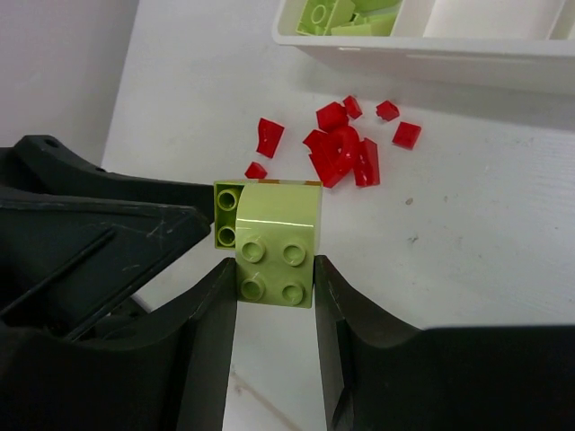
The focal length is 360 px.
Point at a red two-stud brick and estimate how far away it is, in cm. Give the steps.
Position in the image: (408, 132)
Edges: (401, 146), (412, 123)
Span in the image = sqrt((412 - 401)**2 + (146 - 123)**2) = 25 px
Actual span ~ 1.7 cm
Depth = focal length * actual span / span in the image = 360 * 1.7 / 25 = 24.5 cm
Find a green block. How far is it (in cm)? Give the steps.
Position in the image: (278, 215)
Edges: (273, 304), (280, 183)
Span in the image = sqrt((280 - 273)**2 + (304 - 183)**2) = 121 px
Actual span ~ 4.9 cm
Depth = focal length * actual span / span in the image = 360 * 4.9 / 121 = 14.6 cm
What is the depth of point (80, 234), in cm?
13.5
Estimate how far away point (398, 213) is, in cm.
25.2
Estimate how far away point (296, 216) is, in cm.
13.8
